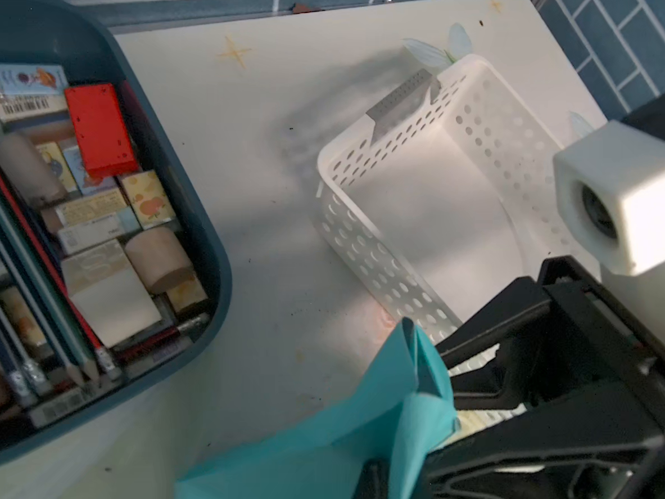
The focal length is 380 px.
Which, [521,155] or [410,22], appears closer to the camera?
[521,155]

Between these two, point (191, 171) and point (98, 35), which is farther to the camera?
point (191, 171)

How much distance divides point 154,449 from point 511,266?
330 millimetres

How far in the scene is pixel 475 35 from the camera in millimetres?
478

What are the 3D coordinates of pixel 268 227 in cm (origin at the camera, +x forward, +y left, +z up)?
(32.4, 5.0, 1.6)

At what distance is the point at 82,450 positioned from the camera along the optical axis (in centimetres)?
25.3

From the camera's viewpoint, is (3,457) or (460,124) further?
(460,124)

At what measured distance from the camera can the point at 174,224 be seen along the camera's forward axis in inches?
11.03

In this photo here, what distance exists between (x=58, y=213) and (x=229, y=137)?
0.130 metres

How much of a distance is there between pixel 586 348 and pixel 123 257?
25.3cm

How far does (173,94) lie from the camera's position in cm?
34.4

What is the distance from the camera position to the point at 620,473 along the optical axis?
108 mm

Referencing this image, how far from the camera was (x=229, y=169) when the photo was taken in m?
0.333

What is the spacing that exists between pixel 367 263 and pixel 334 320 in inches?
2.09

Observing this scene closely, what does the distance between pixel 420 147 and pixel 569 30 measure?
1.299 feet

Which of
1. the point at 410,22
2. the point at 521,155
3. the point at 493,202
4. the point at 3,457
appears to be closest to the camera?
the point at 3,457

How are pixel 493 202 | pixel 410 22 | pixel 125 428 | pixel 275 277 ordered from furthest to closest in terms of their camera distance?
pixel 410 22, pixel 493 202, pixel 275 277, pixel 125 428

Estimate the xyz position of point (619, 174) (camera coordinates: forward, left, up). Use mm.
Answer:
(89, -76, 19)

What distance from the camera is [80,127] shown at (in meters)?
0.282

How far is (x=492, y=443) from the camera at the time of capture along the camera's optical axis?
4.90 inches

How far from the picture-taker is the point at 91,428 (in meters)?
0.258

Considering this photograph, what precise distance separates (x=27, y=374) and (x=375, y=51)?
1.281 ft

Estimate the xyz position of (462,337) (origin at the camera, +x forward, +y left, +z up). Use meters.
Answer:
(0.154, -0.056, -0.035)
